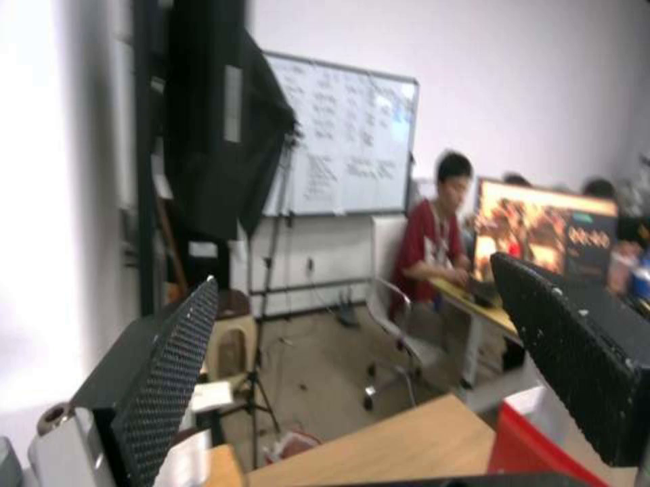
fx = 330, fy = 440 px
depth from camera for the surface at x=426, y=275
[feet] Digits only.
5.9

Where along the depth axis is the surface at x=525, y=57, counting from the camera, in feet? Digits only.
10.5

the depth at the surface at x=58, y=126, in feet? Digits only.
1.4

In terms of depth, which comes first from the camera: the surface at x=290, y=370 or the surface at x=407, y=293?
surface at x=407, y=293

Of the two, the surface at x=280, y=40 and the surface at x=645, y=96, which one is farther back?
surface at x=645, y=96

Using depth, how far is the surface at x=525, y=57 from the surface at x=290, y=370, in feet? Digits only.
10.3

